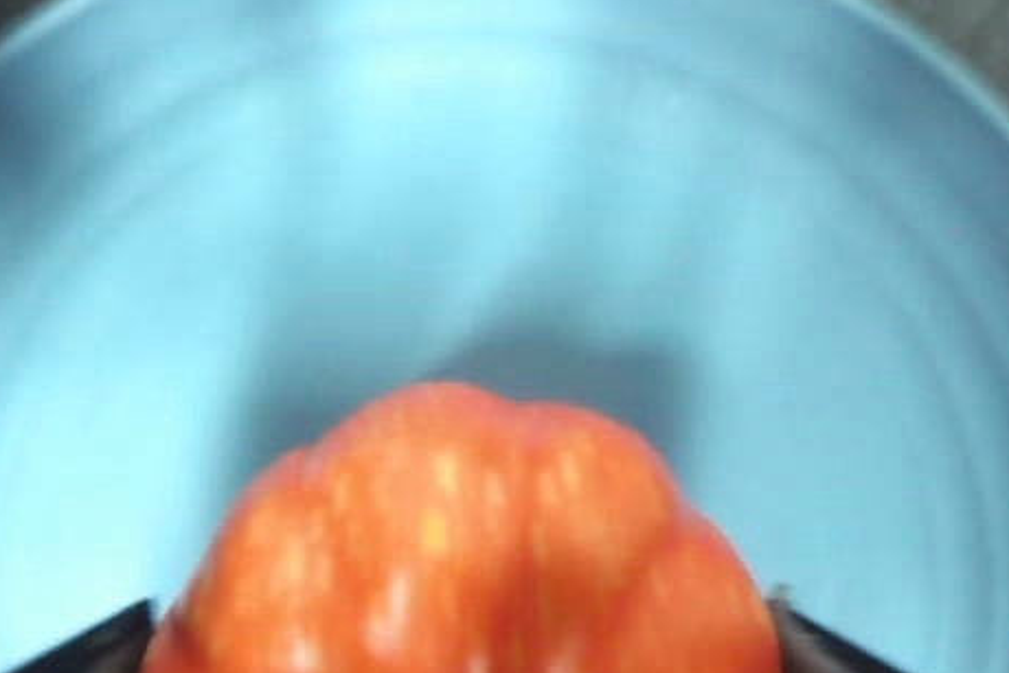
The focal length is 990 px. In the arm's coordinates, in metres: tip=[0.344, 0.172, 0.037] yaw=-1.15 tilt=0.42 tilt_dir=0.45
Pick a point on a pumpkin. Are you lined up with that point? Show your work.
Pumpkin: pixel (468, 669)
Where the gripper would land: (462, 626)
Error right in the image ≈ 0.000 m
Error up in the image ≈ 0.000 m
Image right, in the arm's axes = (cos(yaw), sin(yaw)) = (cos(-1.15), sin(-1.15)) = (0.408, -0.913)
Image up, in the arm's axes = (-sin(yaw), cos(yaw)) = (0.913, 0.408)
Move = error right × image right + error up × image up = 0.000 × (0.408, -0.913) + 0.000 × (0.913, 0.408) = (0.000, 0.000) m
Goal = tip + move = (0.344, 0.172) + (0.000, 0.000) = (0.344, 0.172) m
Distance to move = √(0.000² + 0.000²) = 0.000 m
Lined up (within 0.02 m)? 0.000 < 0.02, so yes
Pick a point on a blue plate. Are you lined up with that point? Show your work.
Blue plate: pixel (404, 200)
Where the gripper would land: (462, 626)
Error right in the image ≈ -0.011 m
Error up in the image ≈ 0.064 m
Image right, in the arm's axes = (cos(yaw), sin(yaw)) = (cos(-1.15), sin(-1.15)) = (0.408, -0.913)
Image up, in the arm's axes = (-sin(yaw), cos(yaw)) = (0.913, 0.408)
Move = error right × image right + error up × image up = -0.011 × (0.408, -0.913) + 0.064 × (0.913, 0.408) = (0.054, 0.036) m
Goal = tip + move = (0.344, 0.172) + (0.054, 0.036) = (0.398, 0.208) m
Distance to move = √(0.054² + 0.036²) = 0.065 m
Lined up (within 0.02 m)? 0.065 ≥ 0.02, so no
